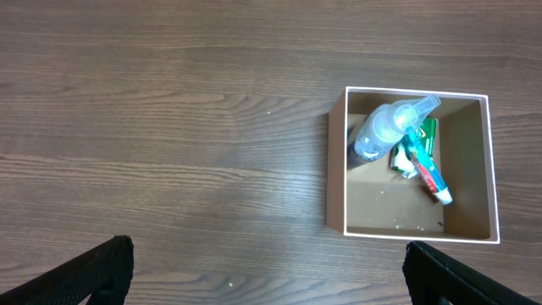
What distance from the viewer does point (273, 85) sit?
18.23 inches

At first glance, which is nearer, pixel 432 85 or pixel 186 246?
pixel 186 246

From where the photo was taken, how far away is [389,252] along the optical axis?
41.7 centimetres

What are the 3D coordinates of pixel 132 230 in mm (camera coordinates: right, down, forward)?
(-214, 119, 418)

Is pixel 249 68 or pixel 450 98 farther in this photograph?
pixel 249 68

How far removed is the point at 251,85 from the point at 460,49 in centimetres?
37.3

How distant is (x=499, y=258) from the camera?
417 mm

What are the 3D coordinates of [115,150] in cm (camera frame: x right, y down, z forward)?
(-25.2, -0.5, 44.0)

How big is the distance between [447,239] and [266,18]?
1.431 ft

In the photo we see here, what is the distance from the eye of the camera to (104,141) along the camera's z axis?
44.3cm

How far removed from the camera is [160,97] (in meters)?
0.46

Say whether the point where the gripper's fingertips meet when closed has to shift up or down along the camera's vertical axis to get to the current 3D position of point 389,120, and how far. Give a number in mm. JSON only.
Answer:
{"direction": "up", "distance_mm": 69}

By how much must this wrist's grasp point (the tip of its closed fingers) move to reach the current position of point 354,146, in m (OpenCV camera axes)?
(0.106, -0.043, 0.258)

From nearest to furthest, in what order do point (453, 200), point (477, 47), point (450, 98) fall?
point (450, 98) < point (453, 200) < point (477, 47)

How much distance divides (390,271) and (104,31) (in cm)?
61.8

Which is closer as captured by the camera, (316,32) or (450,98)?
(450,98)

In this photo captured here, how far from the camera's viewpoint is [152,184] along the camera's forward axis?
431 millimetres

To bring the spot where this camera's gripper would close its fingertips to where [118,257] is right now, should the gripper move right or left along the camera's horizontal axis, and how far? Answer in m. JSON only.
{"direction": "left", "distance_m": 0.047}

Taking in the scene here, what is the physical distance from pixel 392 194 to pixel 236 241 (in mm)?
253

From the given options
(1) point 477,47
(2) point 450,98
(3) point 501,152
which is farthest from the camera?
(1) point 477,47

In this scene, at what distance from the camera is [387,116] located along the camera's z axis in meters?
0.30

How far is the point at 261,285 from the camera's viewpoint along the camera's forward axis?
16.01 inches

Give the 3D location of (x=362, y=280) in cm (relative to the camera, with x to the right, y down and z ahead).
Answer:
(13.6, 19.0, 40.9)

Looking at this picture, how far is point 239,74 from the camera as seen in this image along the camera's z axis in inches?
18.35

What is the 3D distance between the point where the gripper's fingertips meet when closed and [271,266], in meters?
0.34

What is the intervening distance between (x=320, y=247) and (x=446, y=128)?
27.2 cm

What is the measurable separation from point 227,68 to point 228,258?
309mm
